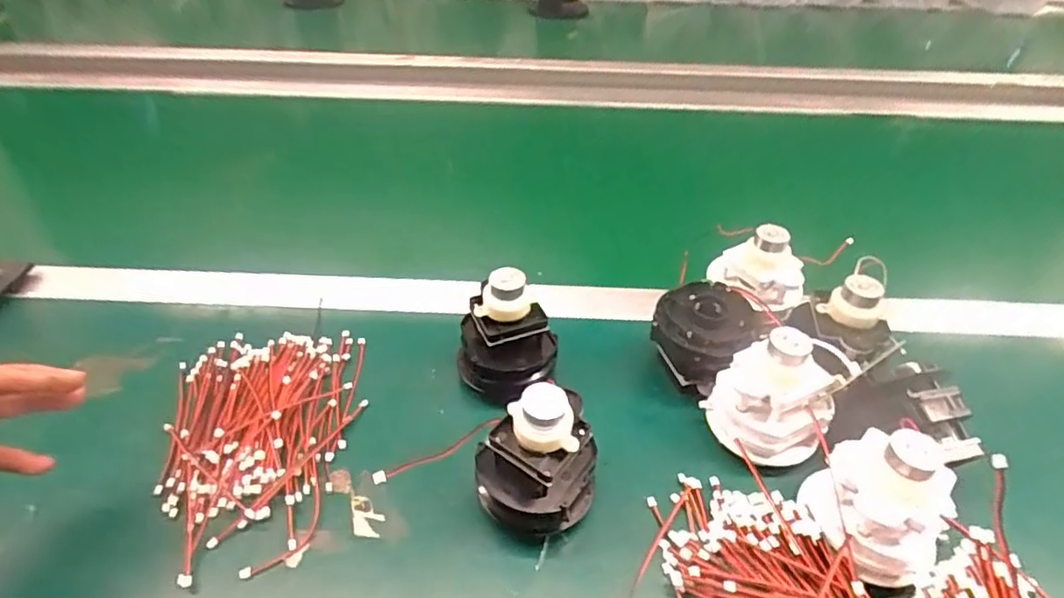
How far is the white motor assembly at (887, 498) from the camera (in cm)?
31.0
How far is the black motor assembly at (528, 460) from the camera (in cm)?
32.8
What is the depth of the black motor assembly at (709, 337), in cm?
42.1
